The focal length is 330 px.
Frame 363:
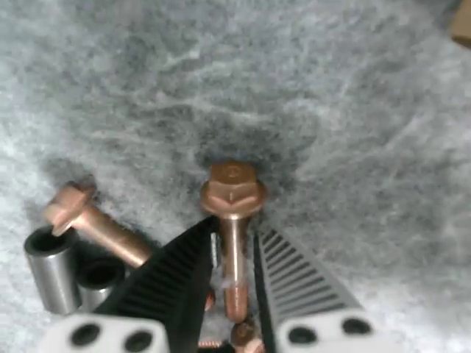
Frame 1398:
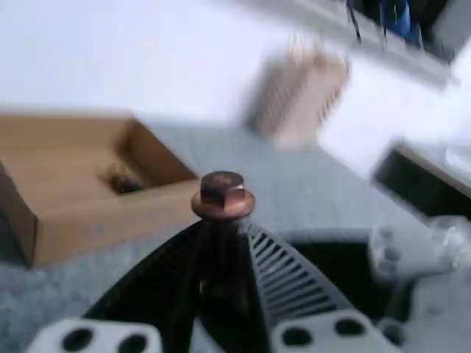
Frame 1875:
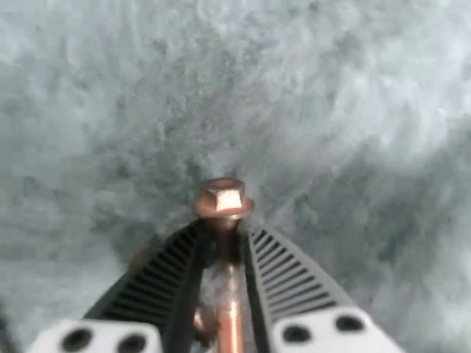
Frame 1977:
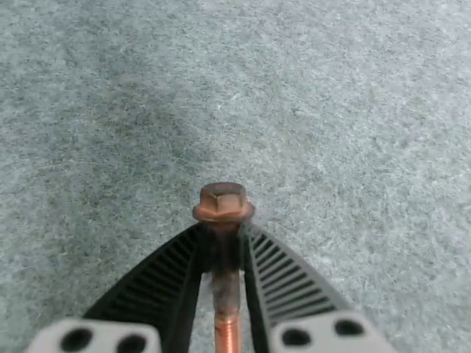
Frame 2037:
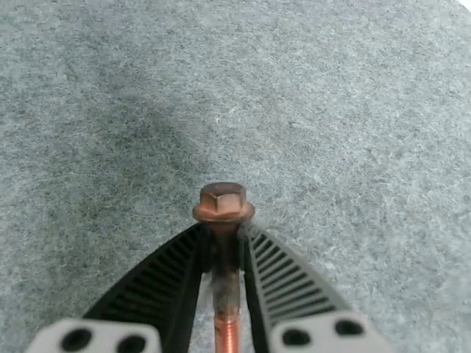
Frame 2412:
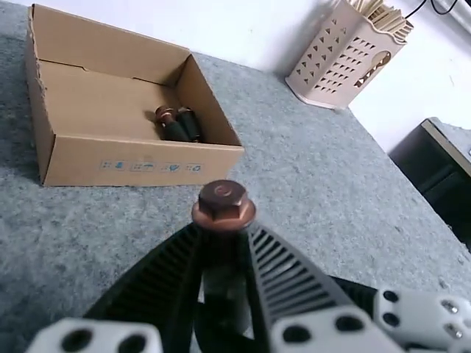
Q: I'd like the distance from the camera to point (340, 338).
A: The camera is 7.0 centimetres from point (340, 338).
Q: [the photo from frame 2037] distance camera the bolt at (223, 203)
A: 11.9 centimetres, roughly.
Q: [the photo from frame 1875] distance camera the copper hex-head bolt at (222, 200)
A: Estimated at 11.5 centimetres.
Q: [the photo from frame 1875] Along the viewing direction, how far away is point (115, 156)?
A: The depth is 12.5 centimetres.
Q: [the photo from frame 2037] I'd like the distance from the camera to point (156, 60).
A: Around 27.1 centimetres.
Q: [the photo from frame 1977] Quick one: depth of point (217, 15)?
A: It's 28.5 centimetres away.
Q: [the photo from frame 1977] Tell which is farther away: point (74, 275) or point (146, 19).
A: Point (146, 19), I'd say.
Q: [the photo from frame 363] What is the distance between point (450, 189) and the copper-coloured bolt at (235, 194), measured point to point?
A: approx 6.0 centimetres
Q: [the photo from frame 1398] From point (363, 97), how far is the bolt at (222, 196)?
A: roughly 76.5 centimetres
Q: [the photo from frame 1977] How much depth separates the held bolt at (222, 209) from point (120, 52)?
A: I'd say 13.8 centimetres.
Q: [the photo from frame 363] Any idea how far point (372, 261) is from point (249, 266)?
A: Approximately 4.2 centimetres.
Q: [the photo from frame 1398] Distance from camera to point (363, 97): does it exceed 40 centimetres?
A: Yes
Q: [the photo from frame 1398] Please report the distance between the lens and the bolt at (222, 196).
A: Depth: 11.8 centimetres.
